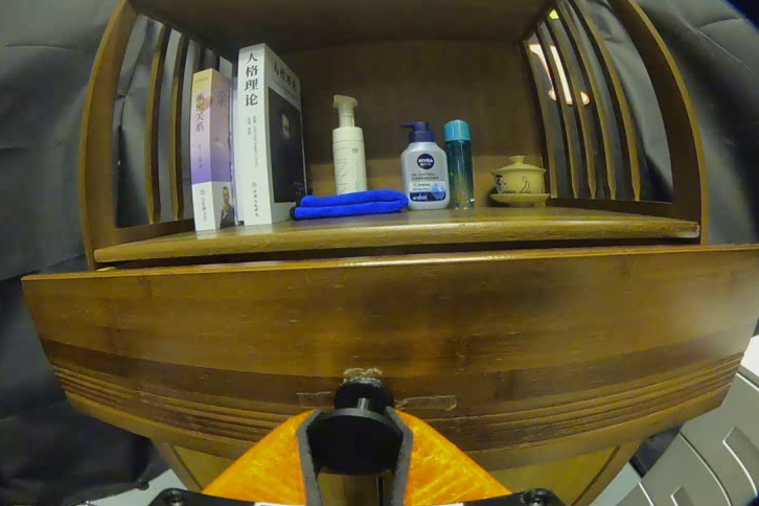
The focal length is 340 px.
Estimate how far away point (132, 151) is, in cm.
70.2
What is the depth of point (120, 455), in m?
0.666
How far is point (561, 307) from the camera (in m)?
0.145
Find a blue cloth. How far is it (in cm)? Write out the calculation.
Pixel: (375, 201)
Opposite edges: (293, 208), (407, 199)
Size in pixels = sqrt((407 - 293)^2 + (208 - 199)^2) = 114 px
Actual size: about 13.4 cm
Depth = focal length * actual size / size in pixels = 340 * 13.4 / 114 = 40.0 cm
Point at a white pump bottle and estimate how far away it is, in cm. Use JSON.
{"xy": [347, 136], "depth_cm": 42.2}
